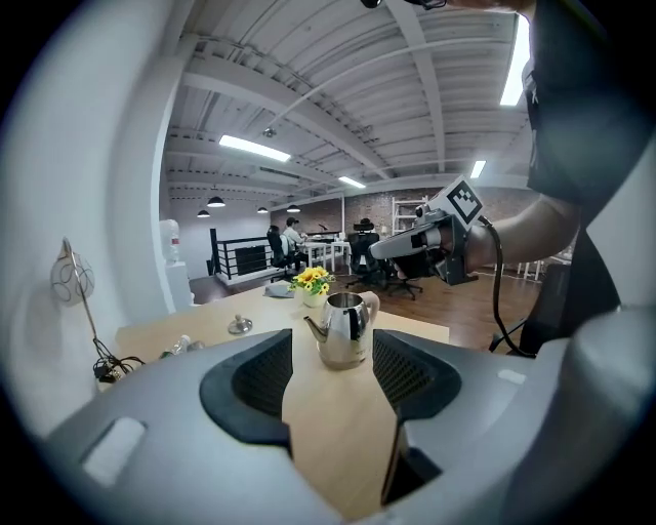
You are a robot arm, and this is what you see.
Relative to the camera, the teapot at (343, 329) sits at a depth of 0.35 m.
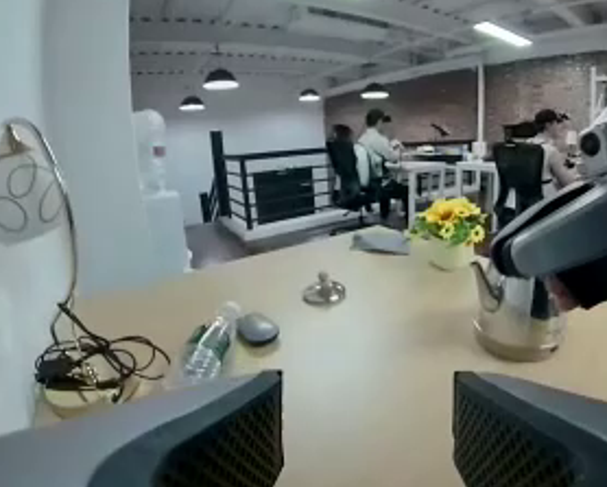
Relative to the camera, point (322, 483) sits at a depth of 0.31 m.
